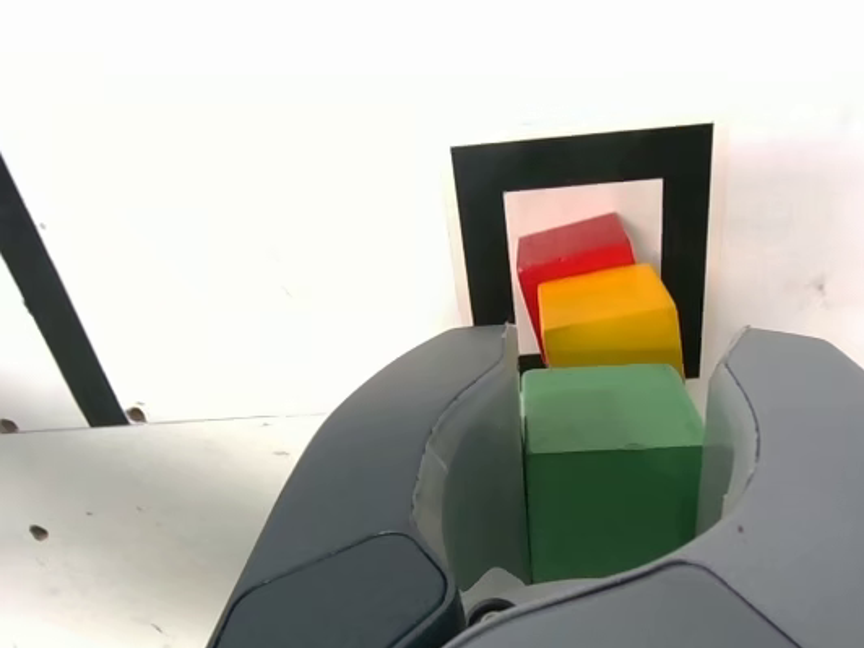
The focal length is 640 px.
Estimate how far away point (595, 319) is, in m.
0.19
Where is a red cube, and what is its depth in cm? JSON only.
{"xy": [590, 244], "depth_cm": 22.4}
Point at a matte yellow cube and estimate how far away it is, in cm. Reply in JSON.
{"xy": [604, 317], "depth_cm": 18.9}
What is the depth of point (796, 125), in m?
0.23
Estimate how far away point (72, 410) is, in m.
0.30
